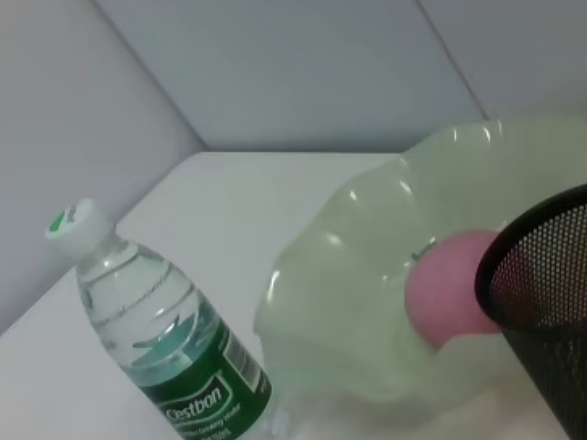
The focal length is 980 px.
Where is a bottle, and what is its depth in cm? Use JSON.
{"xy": [152, 321], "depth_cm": 50.7}
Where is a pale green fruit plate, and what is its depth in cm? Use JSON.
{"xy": [332, 325], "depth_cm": 57.4}
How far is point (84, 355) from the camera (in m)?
0.792
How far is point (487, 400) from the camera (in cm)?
48.6
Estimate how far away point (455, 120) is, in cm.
69.2
